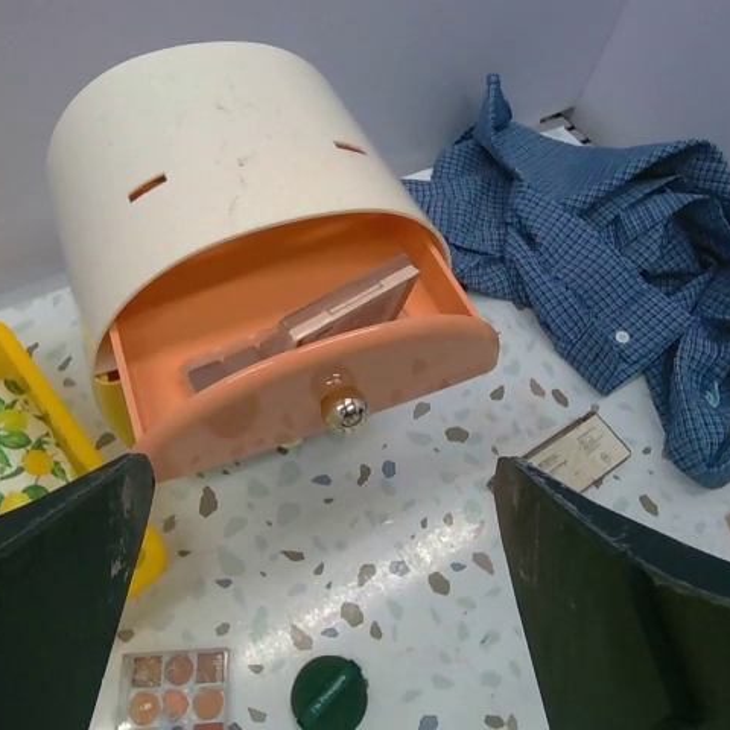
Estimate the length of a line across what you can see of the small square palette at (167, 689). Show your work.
Physical size ≈ 7.0 cm
Edges: (120, 689), (227, 689)
Size in the image = 227 − 120 = 107 px
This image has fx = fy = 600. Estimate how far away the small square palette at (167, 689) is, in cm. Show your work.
Distance = focal length × physical size ÷ size in the image = 600 × 7.0 ÷ 107 = 39.3 cm
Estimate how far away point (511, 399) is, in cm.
55.1
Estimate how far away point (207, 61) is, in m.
0.35
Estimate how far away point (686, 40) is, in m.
0.67
